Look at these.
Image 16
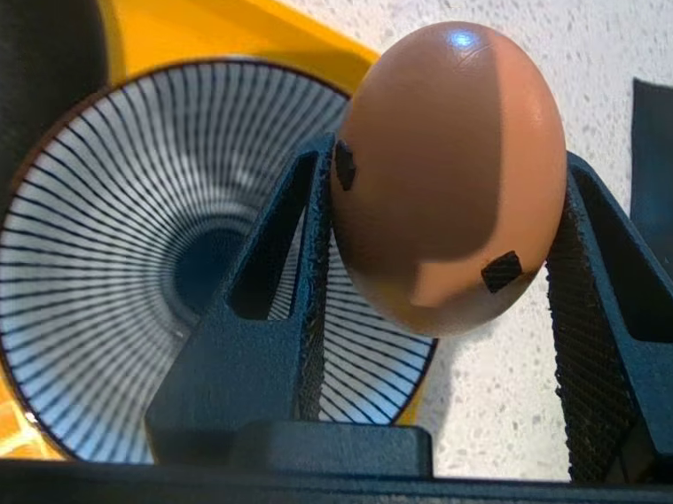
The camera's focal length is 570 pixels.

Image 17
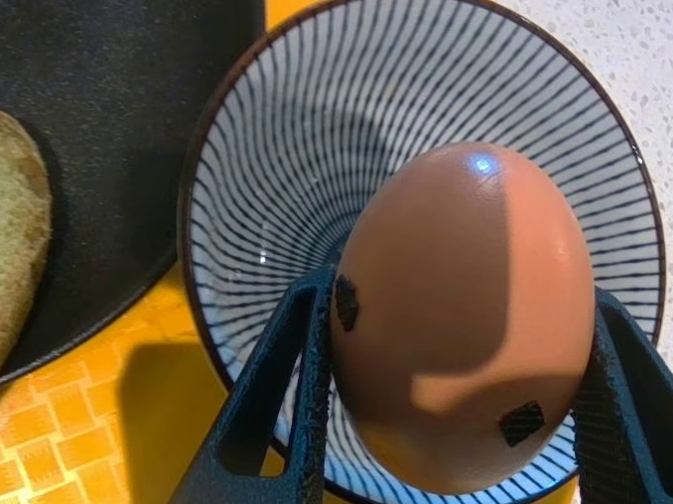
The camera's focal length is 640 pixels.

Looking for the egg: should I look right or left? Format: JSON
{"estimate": "right"}
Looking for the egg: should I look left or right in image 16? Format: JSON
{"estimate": "right"}
